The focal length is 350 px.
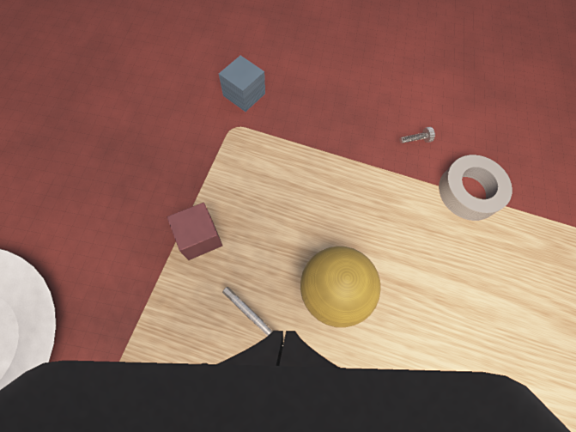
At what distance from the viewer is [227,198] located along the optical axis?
0.31 metres

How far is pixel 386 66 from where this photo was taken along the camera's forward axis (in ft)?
1.22

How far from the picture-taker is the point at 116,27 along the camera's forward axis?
1.243ft

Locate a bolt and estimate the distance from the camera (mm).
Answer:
(424, 136), 330 mm

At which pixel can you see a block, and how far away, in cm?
(194, 231), 26.6 cm

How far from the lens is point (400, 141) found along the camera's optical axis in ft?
1.09

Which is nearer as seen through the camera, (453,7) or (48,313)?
(48,313)

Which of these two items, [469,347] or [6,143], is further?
[6,143]

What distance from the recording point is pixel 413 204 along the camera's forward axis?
1.027ft

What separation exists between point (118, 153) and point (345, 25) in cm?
28.0

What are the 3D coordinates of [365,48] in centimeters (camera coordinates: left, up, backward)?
(-8.5, 18.4, -38.0)

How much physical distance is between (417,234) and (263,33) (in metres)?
0.27

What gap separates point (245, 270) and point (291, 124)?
149 millimetres

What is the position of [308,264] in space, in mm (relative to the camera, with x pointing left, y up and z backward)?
(-15, -35, -249)

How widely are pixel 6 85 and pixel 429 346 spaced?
45.5cm

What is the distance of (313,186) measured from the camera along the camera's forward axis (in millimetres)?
316

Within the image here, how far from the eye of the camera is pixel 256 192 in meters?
0.31

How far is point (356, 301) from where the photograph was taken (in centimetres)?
22.7

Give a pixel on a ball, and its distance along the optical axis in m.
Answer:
(340,286), 0.226 m

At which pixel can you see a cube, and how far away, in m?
(242, 82), 0.320 m
